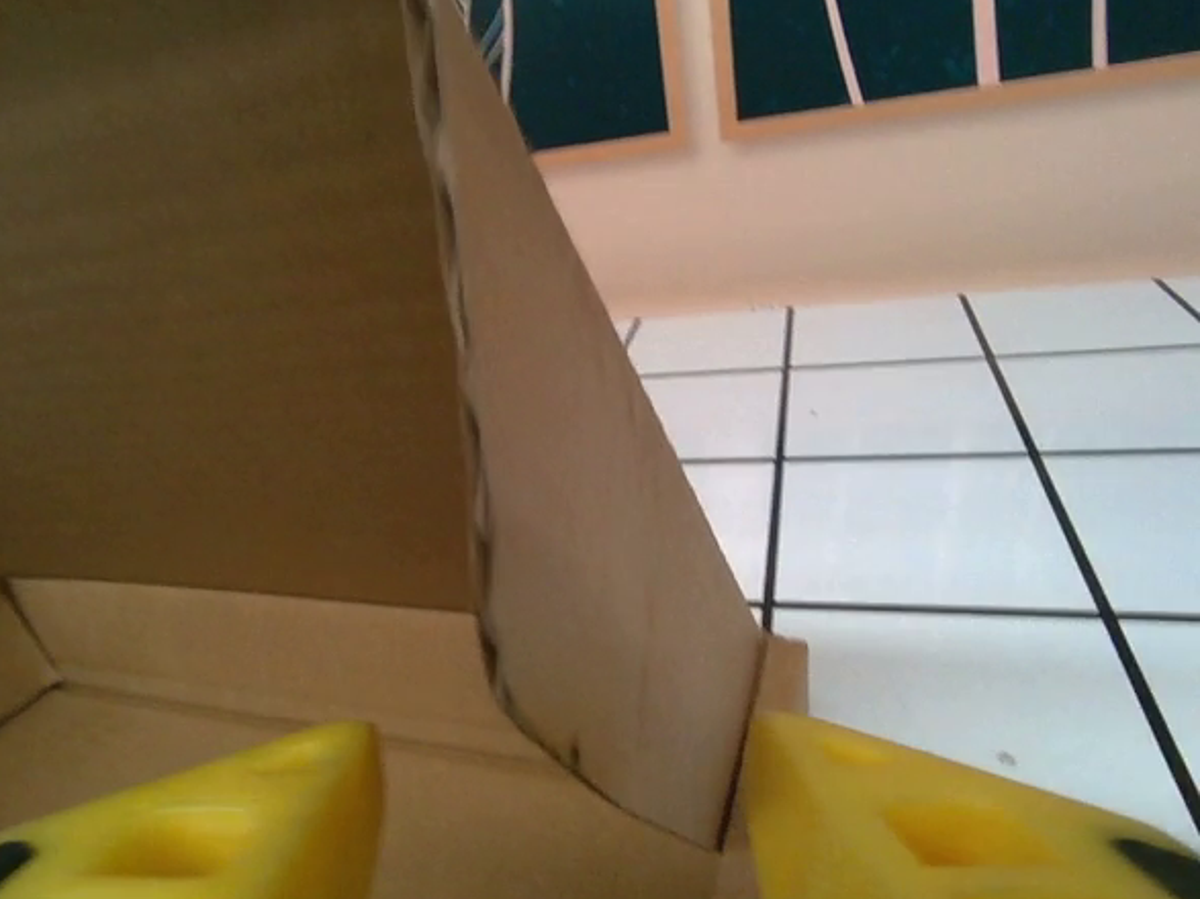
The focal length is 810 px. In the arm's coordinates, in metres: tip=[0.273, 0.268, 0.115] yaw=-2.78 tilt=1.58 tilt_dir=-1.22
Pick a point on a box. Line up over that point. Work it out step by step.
Box: pixel (221, 577)
Going straight down, the gripper lands: below the picture
Offset right in the picture ≈ -0.110 m
Offset up in the picture ≈ 0.133 m
Picture right, in the arm's axes = (cos(yaw), sin(yaw)) = (cos(-2.78), sin(-2.78)) = (-0.935, -0.354)
Picture up, in the arm's axes = (-sin(yaw), cos(yaw)) = (0.354, -0.935)
Move = offset right × picture right + offset up × picture up = -0.110 × (-0.935, -0.354) + 0.133 × (0.354, -0.935) = (0.150, -0.085) m
Goal = tip + move = (0.273, 0.268) + (0.150, -0.085) = (0.423, 0.183) m
Length of the move = √(0.150² + (-0.085)²) = 0.172 m
Lined up to begin with (within 0.02 m)? 0.172 ≥ 0.02, so no
